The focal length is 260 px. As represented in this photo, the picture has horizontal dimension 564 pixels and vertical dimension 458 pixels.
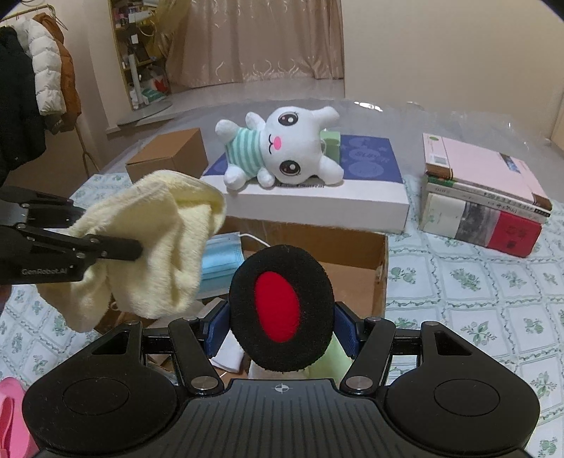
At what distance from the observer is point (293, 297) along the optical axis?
14.3 centimetres

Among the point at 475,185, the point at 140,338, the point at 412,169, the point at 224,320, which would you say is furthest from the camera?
the point at 412,169

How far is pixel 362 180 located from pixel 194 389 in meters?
0.393

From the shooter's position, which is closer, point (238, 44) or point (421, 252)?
point (421, 252)

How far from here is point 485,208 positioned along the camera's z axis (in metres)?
0.306

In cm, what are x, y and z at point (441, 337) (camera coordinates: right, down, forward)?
(5.6, 3.3, 7.6)

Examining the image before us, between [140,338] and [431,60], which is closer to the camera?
[140,338]

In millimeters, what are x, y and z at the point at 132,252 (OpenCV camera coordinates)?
(-114, 7, 181)

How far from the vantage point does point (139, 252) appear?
18.7 cm

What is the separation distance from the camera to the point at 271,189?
0.397 m

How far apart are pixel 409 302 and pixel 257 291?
22.5 cm

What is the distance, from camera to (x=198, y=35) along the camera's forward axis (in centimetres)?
144.0

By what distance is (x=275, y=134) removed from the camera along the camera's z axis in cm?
35.5

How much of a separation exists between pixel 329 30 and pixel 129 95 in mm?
1413

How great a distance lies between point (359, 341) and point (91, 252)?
0.562ft

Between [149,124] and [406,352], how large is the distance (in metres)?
1.591

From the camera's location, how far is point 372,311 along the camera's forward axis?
0.288 meters

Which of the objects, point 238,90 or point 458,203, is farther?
point 238,90

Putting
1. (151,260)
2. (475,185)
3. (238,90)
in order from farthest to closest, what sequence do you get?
1. (238,90)
2. (475,185)
3. (151,260)

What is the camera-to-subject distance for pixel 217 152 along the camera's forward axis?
0.657 meters

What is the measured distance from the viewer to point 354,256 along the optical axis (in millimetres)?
327

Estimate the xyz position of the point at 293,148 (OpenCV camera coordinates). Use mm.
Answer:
(18, -133, 353)

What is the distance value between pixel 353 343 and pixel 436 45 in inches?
49.35
